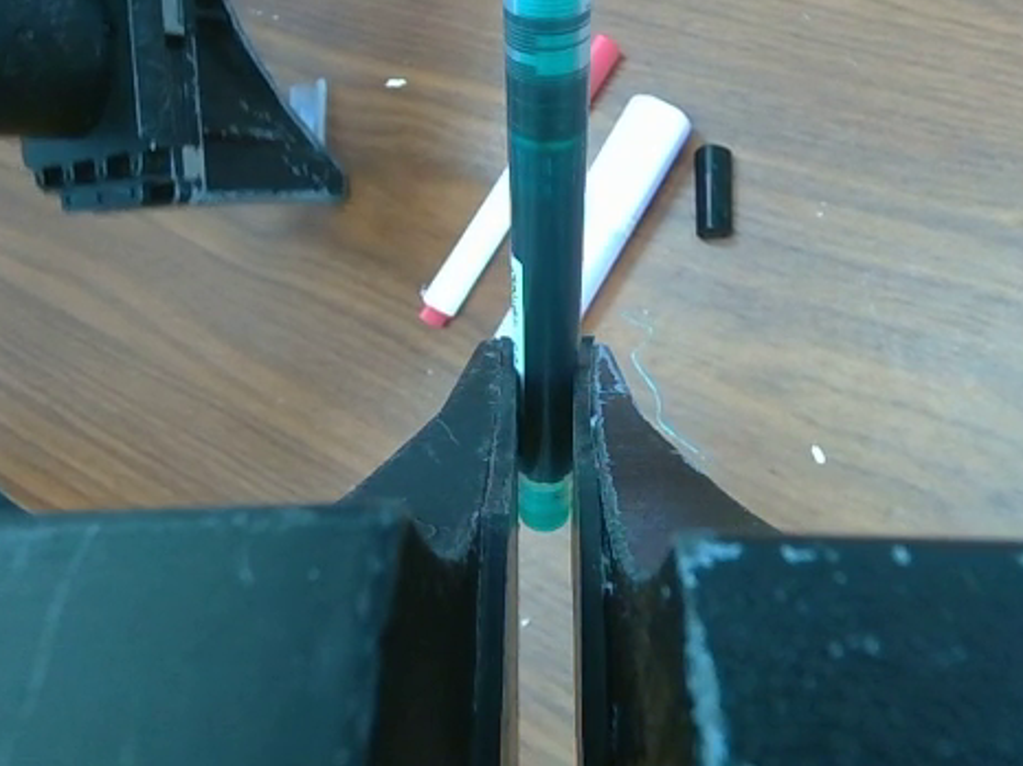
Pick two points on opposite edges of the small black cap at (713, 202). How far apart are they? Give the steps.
Actual span: about 3.3 cm
Endpoints: (713, 143), (713, 240)
Span in pixels = 240 - 143 = 97 px
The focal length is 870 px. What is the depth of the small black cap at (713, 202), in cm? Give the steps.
Depth = focal length * actual span / span in pixels = 870 * 3.3 / 97 = 29.6 cm
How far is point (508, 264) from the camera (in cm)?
31.7
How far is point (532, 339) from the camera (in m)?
0.12
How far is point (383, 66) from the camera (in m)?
0.35
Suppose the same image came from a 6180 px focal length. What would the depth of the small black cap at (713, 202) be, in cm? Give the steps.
Depth = focal length * actual span / span in pixels = 6180 * 3.3 / 97 = 210.2 cm
